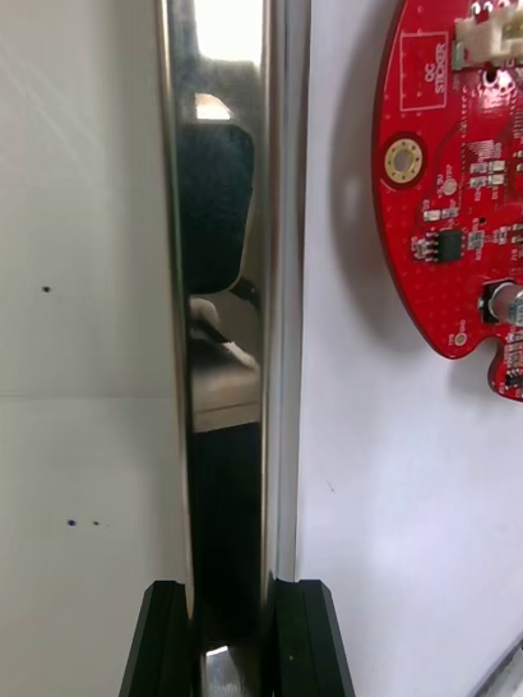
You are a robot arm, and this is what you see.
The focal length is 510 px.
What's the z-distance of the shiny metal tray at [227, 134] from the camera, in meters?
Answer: 0.062 meters.
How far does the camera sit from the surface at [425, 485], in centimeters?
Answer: 14.1 centimeters.
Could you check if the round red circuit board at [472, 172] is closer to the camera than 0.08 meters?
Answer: No.
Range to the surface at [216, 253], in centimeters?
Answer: 6.5 centimeters.
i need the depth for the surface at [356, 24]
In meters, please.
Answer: 0.105 meters.
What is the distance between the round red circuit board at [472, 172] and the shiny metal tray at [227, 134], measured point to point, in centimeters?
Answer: 6.8 centimeters.
